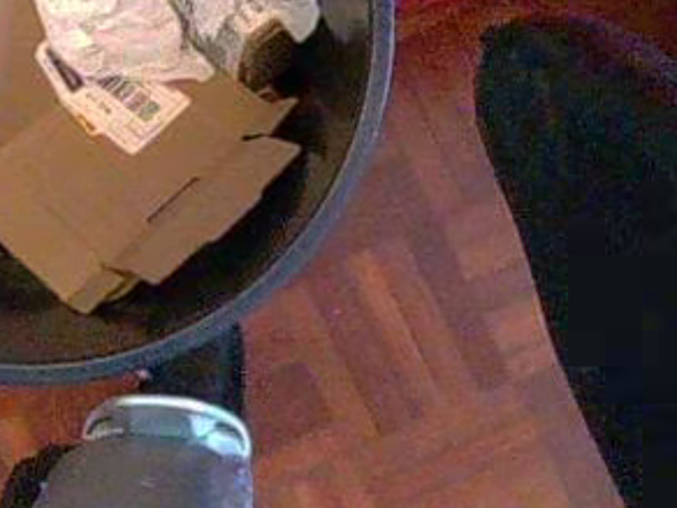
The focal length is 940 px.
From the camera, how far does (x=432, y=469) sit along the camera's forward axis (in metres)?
0.689

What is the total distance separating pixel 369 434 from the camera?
2.235 feet

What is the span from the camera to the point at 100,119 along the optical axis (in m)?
0.499

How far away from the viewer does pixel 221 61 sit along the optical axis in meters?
0.499

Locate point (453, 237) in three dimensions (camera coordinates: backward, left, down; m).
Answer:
(-0.672, -0.077, -0.013)

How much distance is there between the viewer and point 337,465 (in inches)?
26.82

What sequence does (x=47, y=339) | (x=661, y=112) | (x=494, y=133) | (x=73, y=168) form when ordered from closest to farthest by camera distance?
(x=661, y=112)
(x=494, y=133)
(x=47, y=339)
(x=73, y=168)

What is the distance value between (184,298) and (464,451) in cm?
34.3

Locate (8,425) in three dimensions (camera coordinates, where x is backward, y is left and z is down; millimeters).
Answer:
(-645, 233, 121)

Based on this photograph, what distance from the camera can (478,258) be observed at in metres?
0.675

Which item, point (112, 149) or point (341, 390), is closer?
point (112, 149)

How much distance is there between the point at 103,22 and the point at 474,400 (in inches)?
14.72

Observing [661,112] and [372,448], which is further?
[372,448]

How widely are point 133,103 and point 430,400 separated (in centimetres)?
31.1

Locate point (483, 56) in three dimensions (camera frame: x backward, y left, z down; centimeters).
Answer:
(-10.4, -1.6, -2.2)

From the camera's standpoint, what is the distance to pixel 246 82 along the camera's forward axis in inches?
19.90

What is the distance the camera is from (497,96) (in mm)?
102

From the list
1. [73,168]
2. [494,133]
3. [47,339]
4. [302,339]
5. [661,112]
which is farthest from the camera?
[302,339]

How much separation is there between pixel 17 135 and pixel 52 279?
0.305 ft

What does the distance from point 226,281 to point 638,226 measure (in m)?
0.326

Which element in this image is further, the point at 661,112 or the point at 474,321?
the point at 474,321

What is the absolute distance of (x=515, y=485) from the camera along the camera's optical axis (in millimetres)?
696

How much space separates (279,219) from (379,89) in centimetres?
7.6
